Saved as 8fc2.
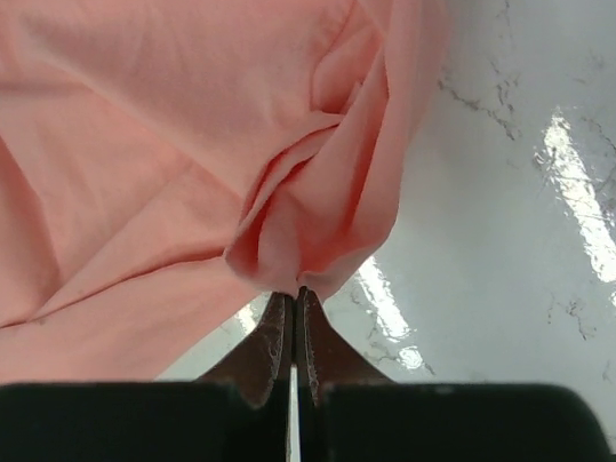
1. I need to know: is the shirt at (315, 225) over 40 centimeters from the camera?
No
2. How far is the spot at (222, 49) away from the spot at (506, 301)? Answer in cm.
17.7
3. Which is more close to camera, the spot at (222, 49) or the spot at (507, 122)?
spot at (507, 122)
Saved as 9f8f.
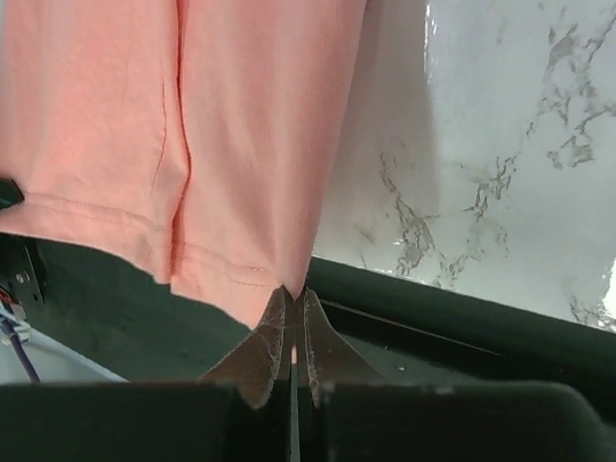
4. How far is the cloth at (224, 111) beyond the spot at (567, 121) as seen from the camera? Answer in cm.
3.9
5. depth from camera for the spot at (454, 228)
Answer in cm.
17.1
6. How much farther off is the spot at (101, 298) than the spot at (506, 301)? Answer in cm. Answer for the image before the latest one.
7.8
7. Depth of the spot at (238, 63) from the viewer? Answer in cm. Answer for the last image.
16.8
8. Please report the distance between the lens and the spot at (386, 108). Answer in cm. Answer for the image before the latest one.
17.1
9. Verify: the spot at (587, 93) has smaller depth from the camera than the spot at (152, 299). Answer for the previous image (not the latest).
Yes
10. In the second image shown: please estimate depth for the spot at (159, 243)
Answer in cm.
21.5
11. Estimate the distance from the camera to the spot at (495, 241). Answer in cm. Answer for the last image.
16.4
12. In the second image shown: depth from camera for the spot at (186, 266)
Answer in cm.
20.7
